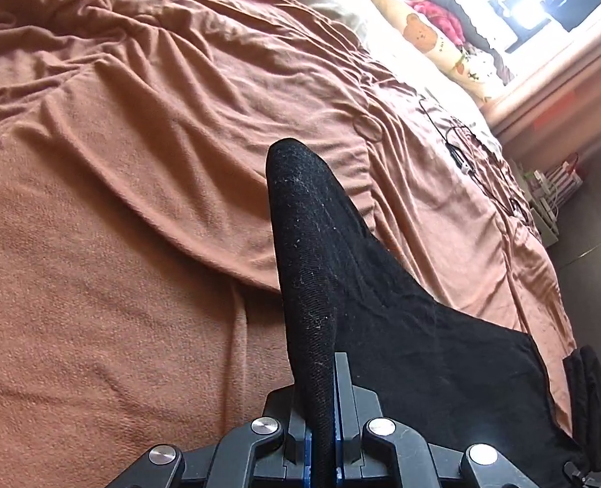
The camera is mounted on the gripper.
From the viewpoint of this photo, the point at (478, 92) is 136.0 cm away.
In this image, the depth of the point at (37, 310) is roughly 14.7 cm.
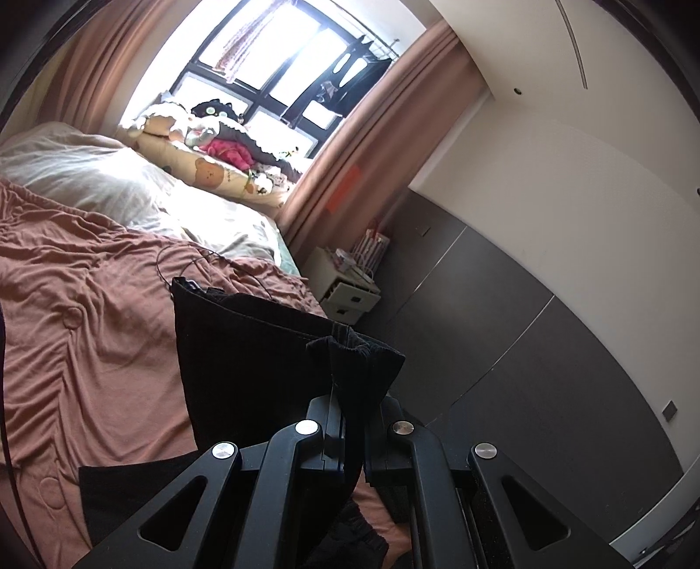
From the viewpoint of this photo, the point at (543, 167) is 123.4 cm away.
In this image, the depth of the point at (475, 326) is roughly 138.4 cm.
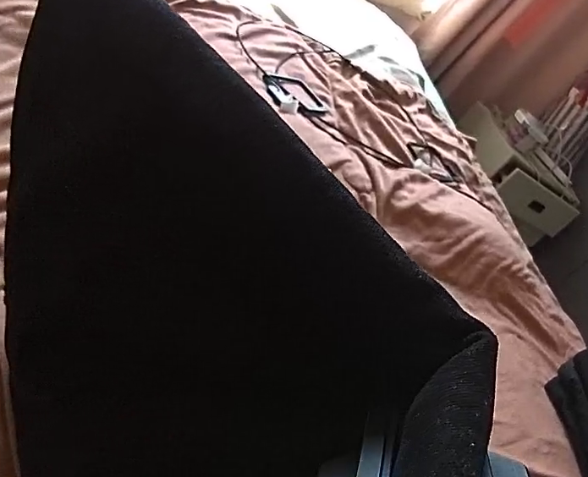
From the viewpoint of this photo, the point at (460, 20) is 149.0 cm away.
In this image, the depth of the point at (387, 427) is roughly 10.2 cm.
